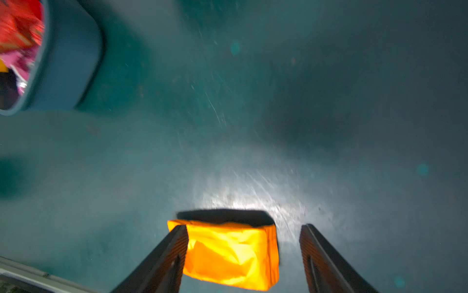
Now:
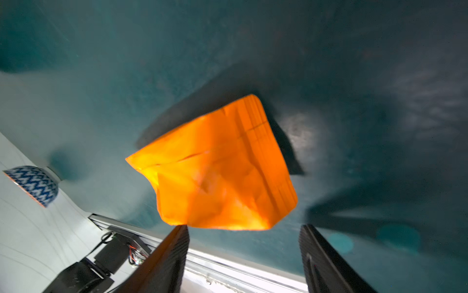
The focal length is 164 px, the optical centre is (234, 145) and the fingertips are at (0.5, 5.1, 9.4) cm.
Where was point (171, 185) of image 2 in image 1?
[208, 252]
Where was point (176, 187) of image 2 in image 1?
[213, 254]
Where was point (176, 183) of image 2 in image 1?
[214, 252]
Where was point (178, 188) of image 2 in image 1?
[215, 255]
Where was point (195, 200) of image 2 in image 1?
[230, 266]
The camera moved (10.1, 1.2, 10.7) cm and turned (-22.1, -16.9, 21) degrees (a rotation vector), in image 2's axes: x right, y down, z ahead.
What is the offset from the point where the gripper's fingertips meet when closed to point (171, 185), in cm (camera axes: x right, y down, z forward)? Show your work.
In image 1: (208, 252)
Lens distortion: small
With the camera's turn undone = (208, 252) rotated by (22.1, 16.9, -21) degrees = (281, 173)
Disparity in x = 281 - 171 = 110 px
Pixels from centre = 281 - 234 = 47 px
Depth = (focal length * move right - pixels from centre * move ahead) / disparity = (164 * 10.1 - 47 * 10.7) / 110 = (1656.4 - 502.9) / 110 = 1153.5 / 110 = 10.5 cm
Right of the camera ~ -4.1 cm
Down from the camera ~ 2.4 cm
From the fingertips = (right, down, depth) - fingertips = (-4.1, 2.4, 10.5) - (0.5, 5.1, 9.4) = (-4.6, -2.7, 1.1) cm
Between the fingers? no
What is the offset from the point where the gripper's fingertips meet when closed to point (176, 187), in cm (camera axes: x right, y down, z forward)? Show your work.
In image 1: (213, 254)
Lens distortion: small
With the camera's turn undone = (213, 254) rotated by (22.1, 16.9, -21) degrees = (286, 173)
Disparity in x = 286 - 176 = 110 px
Pixels from centre = 286 - 234 = 52 px
Depth = (focal length * move right - pixels from centre * move ahead) / disparity = (164 * 10.1 - 52 * 10.7) / 110 = (1656.4 - 556.4) / 110 = 1100 / 110 = 10.0 cm
Right of the camera ~ -3.5 cm
Down from the camera ~ 2.4 cm
From the fingertips = (right, down, depth) - fingertips = (-3.5, 2.4, 10.0) - (0.5, 5.1, 9.4) = (-4.0, -2.7, 0.6) cm
Between the fingers? no
